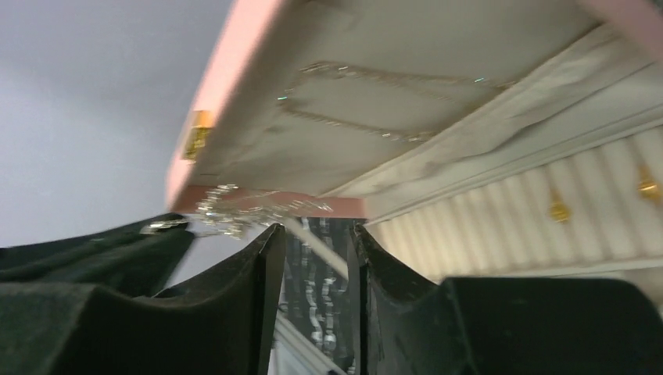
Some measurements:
Q: The earring @ (560, 211) within 30 cm of the fingers' ends?
a: Yes
b: No
A: a
